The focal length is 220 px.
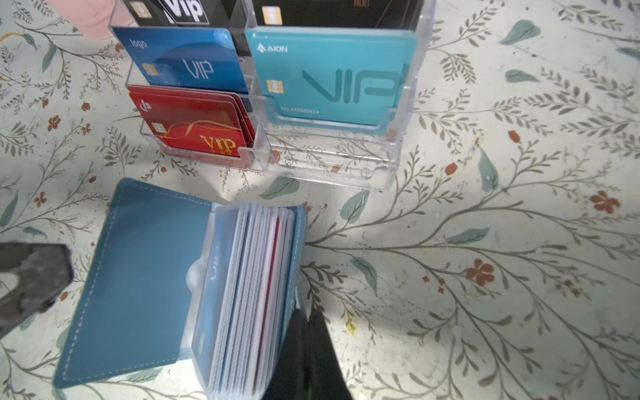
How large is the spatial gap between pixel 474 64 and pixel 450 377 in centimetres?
21.4

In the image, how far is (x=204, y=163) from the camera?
0.197 m

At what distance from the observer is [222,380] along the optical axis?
0.362 ft

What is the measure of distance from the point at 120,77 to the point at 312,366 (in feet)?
1.032

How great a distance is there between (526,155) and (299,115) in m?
0.164

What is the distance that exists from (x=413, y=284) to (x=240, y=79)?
0.577ft

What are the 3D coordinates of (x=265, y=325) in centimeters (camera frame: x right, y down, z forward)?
(-2.2, 6.3, 11.6)

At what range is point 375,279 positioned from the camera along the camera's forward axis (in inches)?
6.17

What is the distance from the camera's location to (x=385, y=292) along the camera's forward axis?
0.505 ft

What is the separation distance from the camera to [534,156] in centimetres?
15.9

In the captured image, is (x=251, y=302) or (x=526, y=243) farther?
(x=526, y=243)

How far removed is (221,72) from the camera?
0.502 ft

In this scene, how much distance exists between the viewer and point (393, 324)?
0.487 feet

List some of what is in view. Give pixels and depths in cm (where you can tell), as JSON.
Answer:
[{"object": "clear acrylic rack", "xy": [329, 166]}, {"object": "flat cover", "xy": [138, 277], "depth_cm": 13.0}]

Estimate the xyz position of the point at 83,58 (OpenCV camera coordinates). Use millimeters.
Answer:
(-256, -146, 256)

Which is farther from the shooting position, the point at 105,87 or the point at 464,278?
the point at 105,87

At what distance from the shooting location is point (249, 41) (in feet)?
0.422
